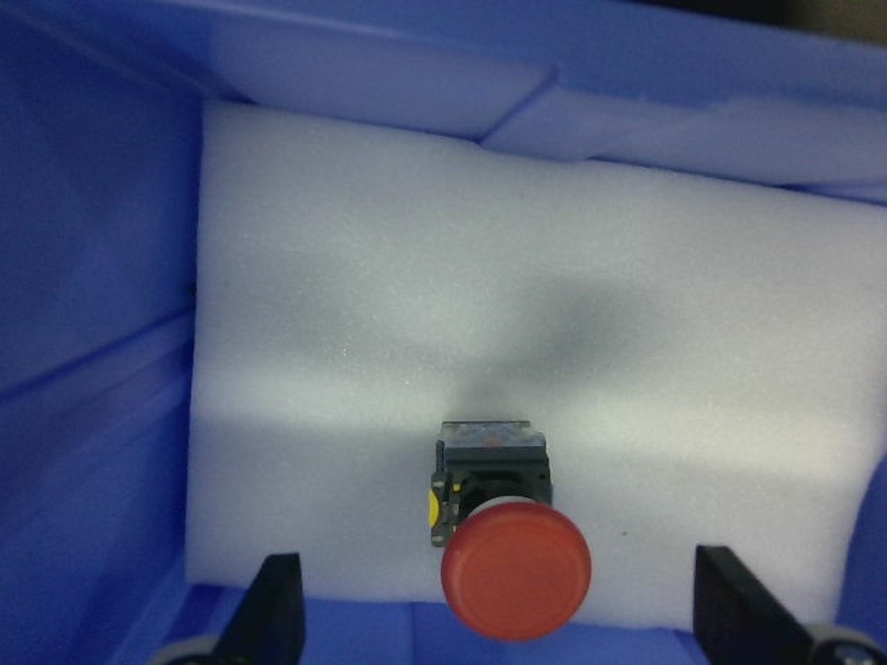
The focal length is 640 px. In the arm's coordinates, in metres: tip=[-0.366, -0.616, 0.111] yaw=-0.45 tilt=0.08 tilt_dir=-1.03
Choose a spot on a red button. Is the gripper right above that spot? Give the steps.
Red button: pixel (512, 560)
Where the gripper would land: (493, 564)
Offset right in the image ~ 0.005 m
Offset up in the image ~ 0.000 m
Image right, in the arm's axes = (cos(yaw), sin(yaw)) = (cos(-0.45), sin(-0.45)) = (0.900, -0.435)
Image up, in the arm's axes = (-sin(yaw), cos(yaw)) = (0.435, 0.900)
Move = offset right * image right + offset up * image up = 0.005 * (0.900, -0.435) + 0.000 * (0.435, 0.900) = (0.005, -0.002) m
New position = tip + move = (-0.366, -0.616) + (0.005, -0.002) = (-0.361, -0.618) m
Length of the move = sqrt(0.005**2 + (-0.002)**2) = 0.005 m
Lined up (within 0.02 m)? 0.005 < 0.02, so yes
